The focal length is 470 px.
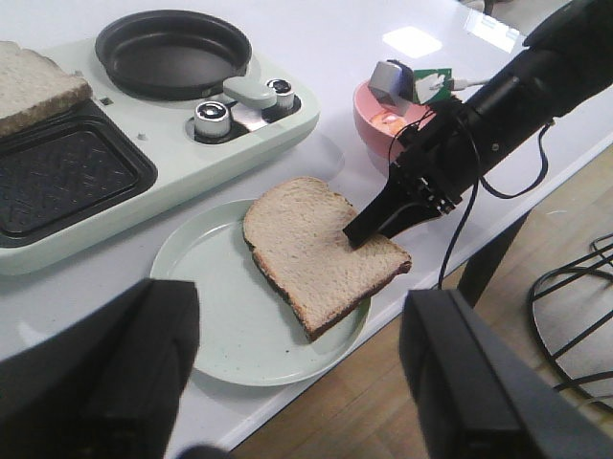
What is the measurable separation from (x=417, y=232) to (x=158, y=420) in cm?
42.3

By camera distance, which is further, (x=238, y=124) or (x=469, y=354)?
(x=238, y=124)

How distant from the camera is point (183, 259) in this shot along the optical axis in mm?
418

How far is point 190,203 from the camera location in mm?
472

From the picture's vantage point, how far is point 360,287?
1.256 ft

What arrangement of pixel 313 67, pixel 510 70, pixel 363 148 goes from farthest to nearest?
pixel 313 67 > pixel 363 148 > pixel 510 70

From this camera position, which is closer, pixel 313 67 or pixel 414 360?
pixel 414 360

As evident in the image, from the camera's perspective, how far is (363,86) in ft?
1.809

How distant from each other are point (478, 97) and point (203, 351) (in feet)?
0.951

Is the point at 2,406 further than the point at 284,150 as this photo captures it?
No

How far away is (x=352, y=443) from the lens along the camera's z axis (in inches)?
42.56

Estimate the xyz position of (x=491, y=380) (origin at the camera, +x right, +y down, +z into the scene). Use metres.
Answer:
(0.031, 0.029, 0.080)

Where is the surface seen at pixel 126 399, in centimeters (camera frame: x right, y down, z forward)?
(-2.8, 3.0, 7.4)

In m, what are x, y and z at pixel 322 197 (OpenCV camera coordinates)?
(0.014, -0.010, 0.444)

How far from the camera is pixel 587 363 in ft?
4.181

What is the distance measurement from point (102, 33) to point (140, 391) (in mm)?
539

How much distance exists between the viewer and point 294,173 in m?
0.523

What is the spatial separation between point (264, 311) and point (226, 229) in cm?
9.5

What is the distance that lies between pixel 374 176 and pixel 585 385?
3.526 feet

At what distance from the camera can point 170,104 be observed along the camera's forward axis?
483 millimetres

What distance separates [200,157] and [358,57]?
383mm

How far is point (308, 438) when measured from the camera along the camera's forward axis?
107.5cm

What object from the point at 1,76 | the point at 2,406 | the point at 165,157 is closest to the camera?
the point at 2,406
